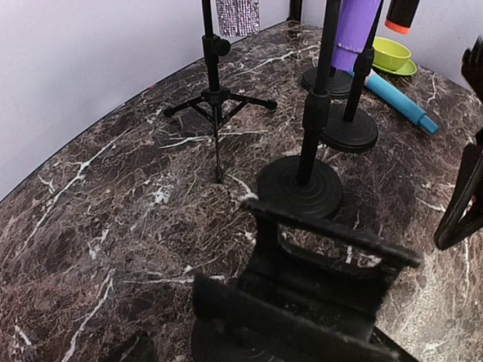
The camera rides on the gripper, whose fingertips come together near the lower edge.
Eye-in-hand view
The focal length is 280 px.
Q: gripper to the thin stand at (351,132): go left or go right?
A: Should be right.
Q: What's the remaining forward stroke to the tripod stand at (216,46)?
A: Around 28.5cm to go.
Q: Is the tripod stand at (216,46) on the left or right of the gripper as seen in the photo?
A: Left, that's it.
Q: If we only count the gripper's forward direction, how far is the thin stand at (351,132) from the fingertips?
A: 34.6cm in the pointing direction.
